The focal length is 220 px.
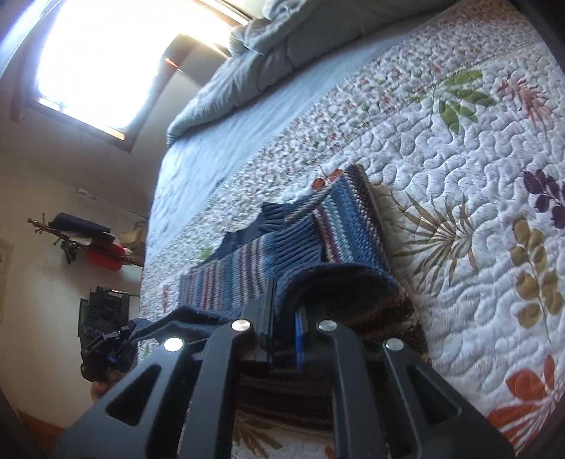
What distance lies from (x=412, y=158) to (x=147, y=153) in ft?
7.716

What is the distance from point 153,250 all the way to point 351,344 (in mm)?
1041

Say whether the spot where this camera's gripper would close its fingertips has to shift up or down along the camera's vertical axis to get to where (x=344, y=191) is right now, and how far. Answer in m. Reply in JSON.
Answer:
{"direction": "up", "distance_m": 0.080}

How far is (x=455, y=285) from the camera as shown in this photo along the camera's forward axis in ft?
0.456

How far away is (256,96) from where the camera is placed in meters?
0.609

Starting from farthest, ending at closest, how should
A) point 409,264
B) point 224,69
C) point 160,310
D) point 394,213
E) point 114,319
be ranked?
1. point 114,319
2. point 224,69
3. point 160,310
4. point 394,213
5. point 409,264

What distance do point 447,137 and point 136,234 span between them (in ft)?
9.257

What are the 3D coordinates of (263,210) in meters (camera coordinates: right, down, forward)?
(-0.034, -0.036, 0.353)

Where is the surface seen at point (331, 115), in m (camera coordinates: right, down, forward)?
(0.079, -0.194, 0.318)

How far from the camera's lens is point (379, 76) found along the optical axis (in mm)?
255

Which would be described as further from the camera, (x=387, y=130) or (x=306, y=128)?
(x=306, y=128)

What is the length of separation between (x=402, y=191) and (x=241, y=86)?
63.2 cm

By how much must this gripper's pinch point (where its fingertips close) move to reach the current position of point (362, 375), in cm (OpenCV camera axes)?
(2.3, 0.8, -7.6)

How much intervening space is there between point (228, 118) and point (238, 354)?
850mm

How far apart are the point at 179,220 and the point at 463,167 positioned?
84.6cm

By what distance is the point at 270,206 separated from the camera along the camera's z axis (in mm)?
345

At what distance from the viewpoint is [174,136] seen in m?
1.155

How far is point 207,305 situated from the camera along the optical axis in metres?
0.375

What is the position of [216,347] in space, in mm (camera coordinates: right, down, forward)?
(-24, 41, 67)

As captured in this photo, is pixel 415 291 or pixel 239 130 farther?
pixel 239 130

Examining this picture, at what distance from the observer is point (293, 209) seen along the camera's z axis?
31.2 cm

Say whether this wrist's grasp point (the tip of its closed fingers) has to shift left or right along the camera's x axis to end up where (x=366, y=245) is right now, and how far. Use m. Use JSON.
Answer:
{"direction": "right", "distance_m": 0.072}

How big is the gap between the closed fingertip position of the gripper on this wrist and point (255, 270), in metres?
0.185

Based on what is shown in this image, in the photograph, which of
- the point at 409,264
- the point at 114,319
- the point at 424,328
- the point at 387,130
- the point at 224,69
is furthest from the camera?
the point at 114,319

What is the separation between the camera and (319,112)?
34.6 centimetres

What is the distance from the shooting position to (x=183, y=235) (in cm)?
67.3

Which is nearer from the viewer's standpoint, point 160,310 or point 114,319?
point 160,310
